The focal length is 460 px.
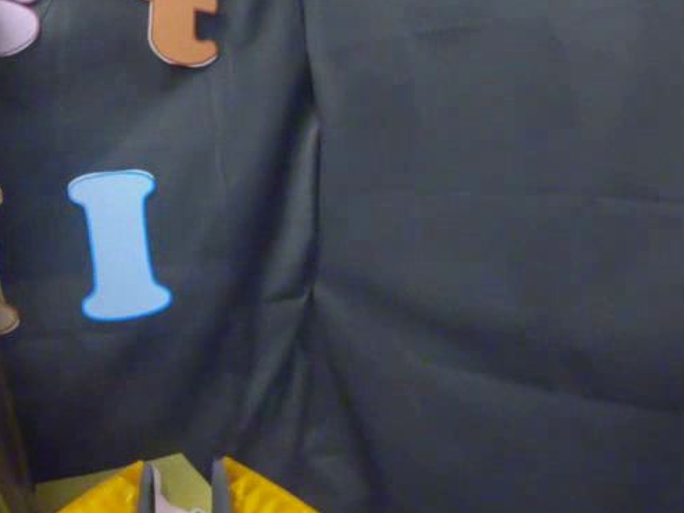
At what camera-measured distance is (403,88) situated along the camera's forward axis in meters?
0.826

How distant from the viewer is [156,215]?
755 mm

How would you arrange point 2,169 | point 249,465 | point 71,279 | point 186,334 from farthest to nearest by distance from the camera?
point 249,465
point 186,334
point 71,279
point 2,169

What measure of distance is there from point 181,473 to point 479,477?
22.44 inches

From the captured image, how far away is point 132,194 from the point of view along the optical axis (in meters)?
0.719

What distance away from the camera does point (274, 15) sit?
908 millimetres

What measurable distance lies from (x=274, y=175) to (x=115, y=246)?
372 millimetres

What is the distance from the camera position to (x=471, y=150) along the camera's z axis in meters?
0.754

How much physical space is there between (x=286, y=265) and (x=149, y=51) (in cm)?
58.4

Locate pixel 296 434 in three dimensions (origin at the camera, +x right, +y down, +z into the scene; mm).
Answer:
(-85, 486, 998)

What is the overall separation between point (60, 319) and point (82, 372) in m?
0.120

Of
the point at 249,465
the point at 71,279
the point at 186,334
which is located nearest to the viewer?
the point at 71,279

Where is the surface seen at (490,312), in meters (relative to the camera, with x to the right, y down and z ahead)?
(0.265, 0.101, 0.739)

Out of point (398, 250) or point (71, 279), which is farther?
point (398, 250)

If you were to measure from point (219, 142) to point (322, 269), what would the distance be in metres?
0.380

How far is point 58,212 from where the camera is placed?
24.56 inches

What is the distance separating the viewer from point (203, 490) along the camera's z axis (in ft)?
2.119

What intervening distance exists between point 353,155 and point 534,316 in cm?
50.4

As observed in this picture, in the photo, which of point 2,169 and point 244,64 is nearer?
point 2,169

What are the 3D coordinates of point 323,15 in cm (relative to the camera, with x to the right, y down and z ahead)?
(1.5, -63.5, 91.2)

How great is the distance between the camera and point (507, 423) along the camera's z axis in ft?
2.306

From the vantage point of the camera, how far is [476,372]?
29.61 inches

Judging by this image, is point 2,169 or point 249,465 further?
point 249,465
